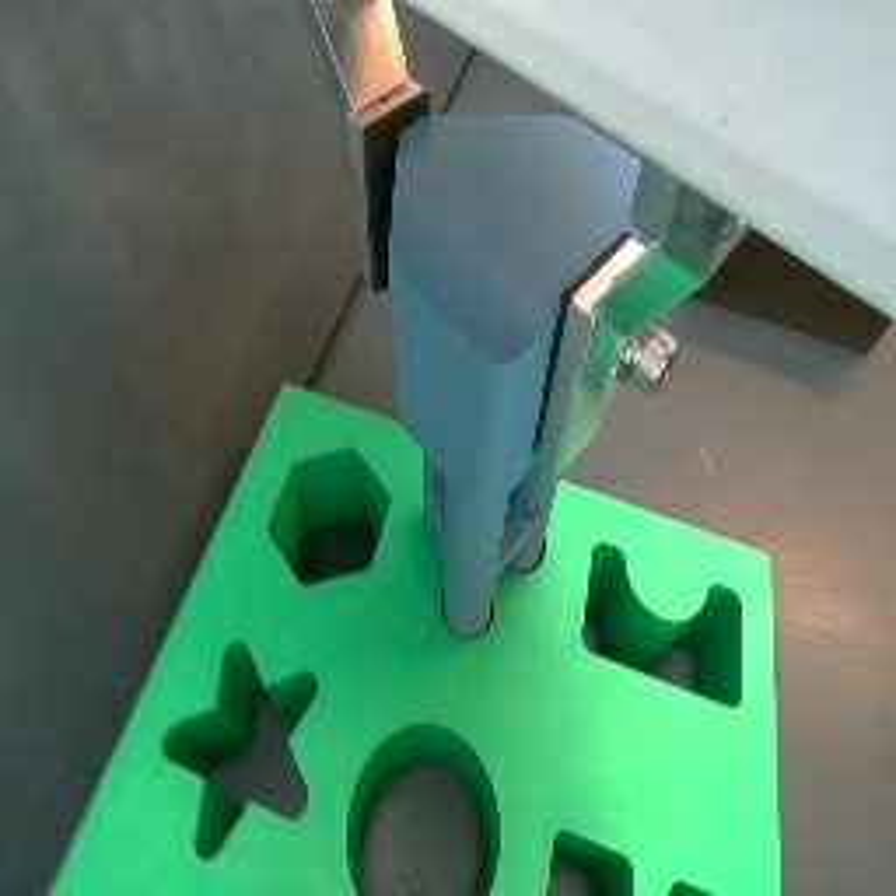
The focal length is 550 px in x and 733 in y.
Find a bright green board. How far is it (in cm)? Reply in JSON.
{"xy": [652, 785], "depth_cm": 19.4}
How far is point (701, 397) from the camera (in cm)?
33.7
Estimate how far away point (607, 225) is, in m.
0.14
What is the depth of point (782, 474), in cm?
31.3
